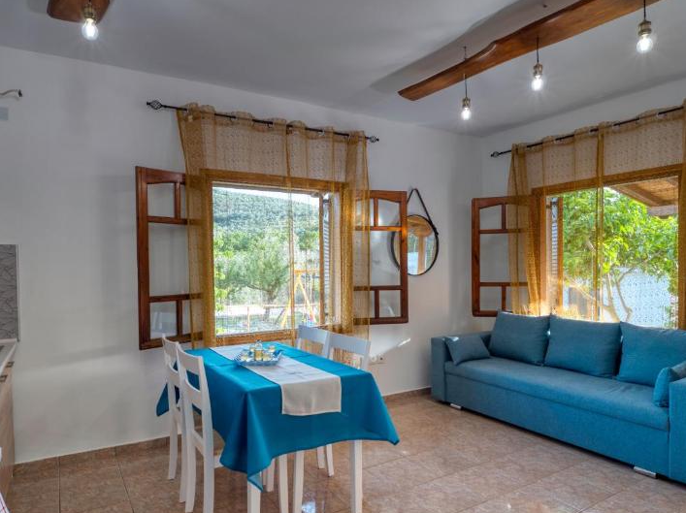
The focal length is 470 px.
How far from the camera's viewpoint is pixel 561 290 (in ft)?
14.7

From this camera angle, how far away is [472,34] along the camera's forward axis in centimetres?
288

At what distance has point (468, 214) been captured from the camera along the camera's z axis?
5.06 meters

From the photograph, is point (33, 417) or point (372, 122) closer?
point (33, 417)

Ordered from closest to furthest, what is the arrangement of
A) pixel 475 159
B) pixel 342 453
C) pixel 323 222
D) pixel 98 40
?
1. pixel 98 40
2. pixel 342 453
3. pixel 323 222
4. pixel 475 159

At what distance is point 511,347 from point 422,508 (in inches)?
83.5

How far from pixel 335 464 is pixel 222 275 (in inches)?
63.2

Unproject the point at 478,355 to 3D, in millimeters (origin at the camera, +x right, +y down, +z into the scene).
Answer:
(1242, 919, 4351)

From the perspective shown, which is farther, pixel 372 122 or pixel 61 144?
pixel 372 122

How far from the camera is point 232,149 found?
363 centimetres

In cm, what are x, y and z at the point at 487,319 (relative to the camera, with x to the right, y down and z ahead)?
(154, 69, 510)

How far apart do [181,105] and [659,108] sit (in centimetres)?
366

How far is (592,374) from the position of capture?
3.66 metres

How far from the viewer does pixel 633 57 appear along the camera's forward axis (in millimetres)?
3273

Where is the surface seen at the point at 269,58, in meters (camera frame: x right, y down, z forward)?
(-0.49, -1.30, 3.16)

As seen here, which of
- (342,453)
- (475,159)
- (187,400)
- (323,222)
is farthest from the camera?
(475,159)

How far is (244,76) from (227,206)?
96 cm

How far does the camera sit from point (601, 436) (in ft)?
10.4

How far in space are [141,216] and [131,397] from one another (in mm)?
1270

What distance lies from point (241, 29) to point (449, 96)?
1.86m

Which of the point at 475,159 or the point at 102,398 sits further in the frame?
the point at 475,159

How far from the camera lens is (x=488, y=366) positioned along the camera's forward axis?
13.4ft

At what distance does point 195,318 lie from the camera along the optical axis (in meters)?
3.35
